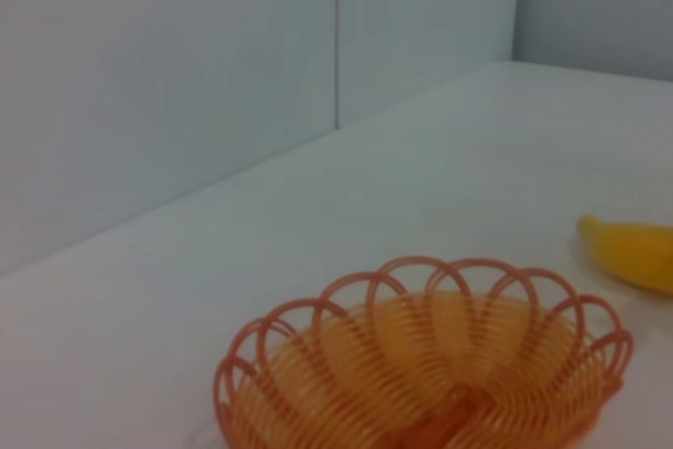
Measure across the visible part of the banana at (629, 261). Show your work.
Actual size: about 3.4 cm
Edges: (627, 282), (635, 223)
Size in pixels = sqrt((635 - 627)^2 + (282 - 223)^2) = 60 px
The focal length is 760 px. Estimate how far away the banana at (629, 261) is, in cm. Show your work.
Depth = focal length * actual size / size in pixels = 760 * 3.4 / 60 = 43.1 cm
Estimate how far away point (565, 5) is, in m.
0.885
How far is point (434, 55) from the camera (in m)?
0.790
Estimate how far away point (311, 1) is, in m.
0.614
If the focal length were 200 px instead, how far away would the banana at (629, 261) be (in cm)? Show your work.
Depth = focal length * actual size / size in pixels = 200 * 3.4 / 60 = 11.3 cm
